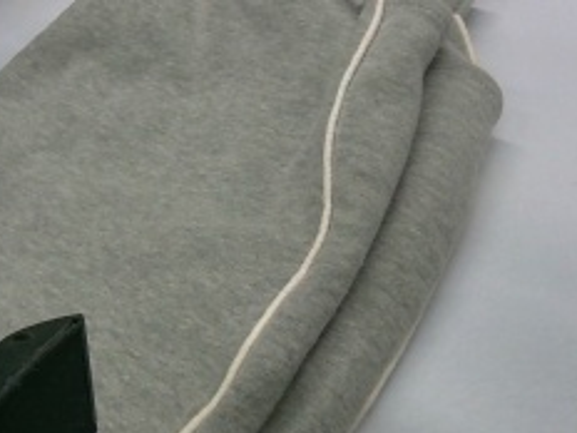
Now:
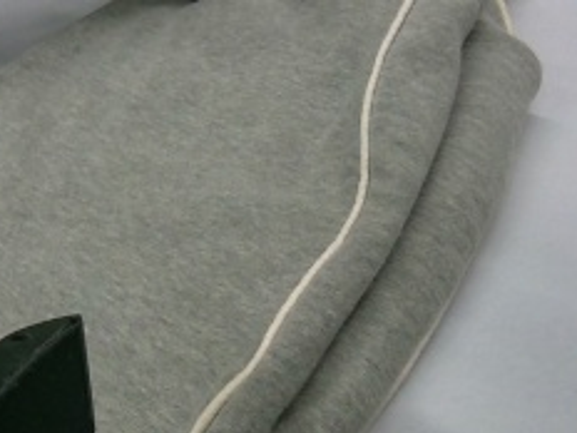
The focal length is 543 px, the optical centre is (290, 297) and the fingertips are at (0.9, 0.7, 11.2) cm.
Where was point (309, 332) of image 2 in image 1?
[272, 365]
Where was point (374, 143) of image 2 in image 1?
[337, 173]
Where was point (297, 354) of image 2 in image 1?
[260, 388]
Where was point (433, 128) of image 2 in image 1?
[395, 158]
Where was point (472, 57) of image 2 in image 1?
[434, 84]
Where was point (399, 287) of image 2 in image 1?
[363, 316]
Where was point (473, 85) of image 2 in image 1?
[435, 113]
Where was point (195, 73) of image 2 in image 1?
[163, 100]
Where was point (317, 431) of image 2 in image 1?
out of view
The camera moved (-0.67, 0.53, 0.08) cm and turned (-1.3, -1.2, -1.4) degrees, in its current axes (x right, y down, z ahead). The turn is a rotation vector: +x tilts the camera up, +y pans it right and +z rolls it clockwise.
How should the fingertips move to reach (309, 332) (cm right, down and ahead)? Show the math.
In image 1: (272, 365)
Lens distortion: small
Without the rotation = (272, 365) rotated by (1.3, 1.2, 1.4) degrees = (282, 352)
Disparity in x = 282 − 309 = -27 px
Pixels from centre = 282 − 290 = -8 px
Depth = (focal length × move right − pixels from centre × move ahead) ÷ disparity = (543 × (-0.67) − (-8) × 0.08) ÷ (-27) = (-363.81 − (-0.64)) ÷ (-27) = -363.17 ÷ (-27) = 13.5 cm
Right of the camera = (x − centre x) × depth ÷ focal length = (309 − 290) × 13.5 ÷ 543 = 0.5 cm
Down from the camera = (y − centre y) × depth ÷ focal length = (332 − 297) × 13.5 ÷ 543 = 0.9 cm
From the fingertips = (right, down, depth) − fingertips = (0.5, 0.9, 13.5) − (0.9, 0.7, 11.2) = (-0.4, 0.2, 2.3) cm
Would the fingertips close on that exact spot? no
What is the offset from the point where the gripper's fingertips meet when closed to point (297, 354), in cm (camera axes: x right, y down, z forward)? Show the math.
In image 1: (260, 388)
Lens distortion: small
Without the rotation = (260, 388) rotated by (1.3, 1.2, 1.4) degrees = (269, 375)
Disparity in x = 269 − 297 = -28 px
Pixels from centre = 269 − 290 = -21 px
Depth = (focal length × move right − pixels from centre × move ahead) ÷ disparity = (543 × (-0.67) − (-21) × 0.08) ÷ (-28) = (-363.81 − (-1.68)) ÷ (-28) = -362.13 ÷ (-28) = 12.9 cm
Right of the camera = (x − centre x) × depth ÷ focal length = (297 − 290) × 12.9 ÷ 543 = 0.2 cm
Down from the camera = (y − centre y) × depth ÷ focal length = (354 − 297) × 12.9 ÷ 543 = 1.4 cm
From the fingertips = (right, down, depth) − fingertips = (0.2, 1.4, 12.9) − (0.9, 0.7, 11.2) = (-0.7, 0.7, 1.7) cm
Would the fingertips close on that exact spot? maybe
